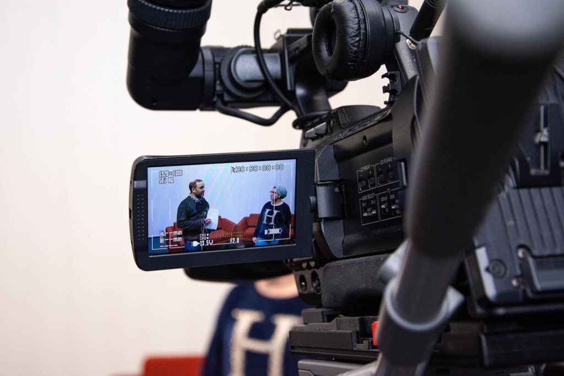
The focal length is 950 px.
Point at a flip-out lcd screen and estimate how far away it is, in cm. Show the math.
Location: (220, 206)
Opposite edges: (148, 212), (295, 199)
Size in pixels = sqrt((295 - 148)^2 + (212 - 199)^2) = 148 px
True size ≈ 8.5 cm
Depth = focal length * true size / size in pixels = 950 * 8.5 / 148 = 54.6 cm
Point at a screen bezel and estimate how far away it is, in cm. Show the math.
Location: (224, 254)
Opposite edges: (131, 222), (308, 203)
Size in pixels = sqrt((308 - 131)^2 + (222 - 203)^2) = 178 px
True size ≈ 10.4 cm
Depth = focal length * true size / size in pixels = 950 * 10.4 / 178 = 55.5 cm
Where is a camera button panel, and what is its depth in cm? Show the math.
Location: (379, 191)
Opposite edges: (375, 222), (384, 159)
Size in pixels = sqrt((384 - 375)^2 + (222 - 159)^2) = 64 px
True size ≈ 3.7 cm
Depth = focal length * true size / size in pixels = 950 * 3.7 / 64 = 54.9 cm
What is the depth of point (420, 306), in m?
0.38
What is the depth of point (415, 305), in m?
0.38
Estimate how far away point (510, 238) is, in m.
0.44
